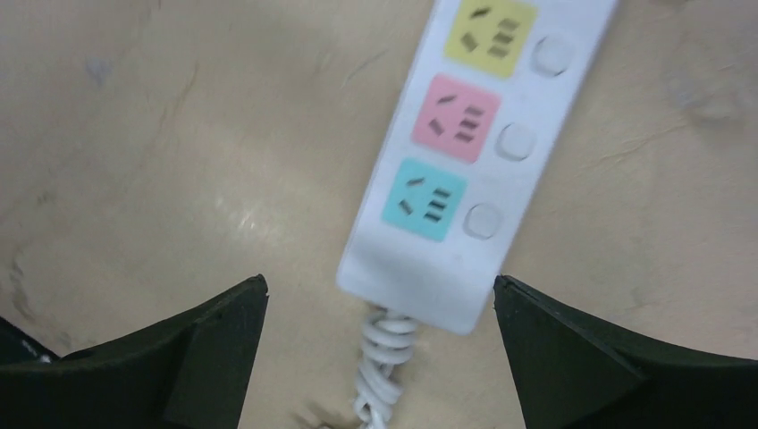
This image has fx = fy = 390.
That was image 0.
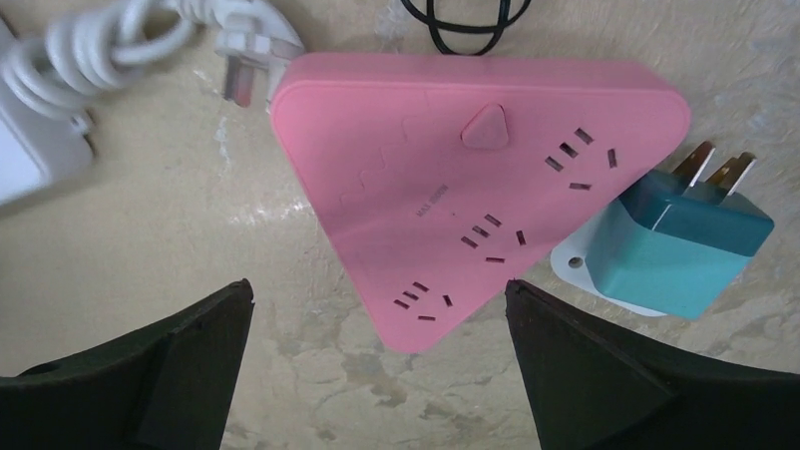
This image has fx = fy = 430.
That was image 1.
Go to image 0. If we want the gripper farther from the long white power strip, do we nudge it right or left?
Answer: left
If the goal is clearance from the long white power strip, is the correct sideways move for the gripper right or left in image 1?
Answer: right
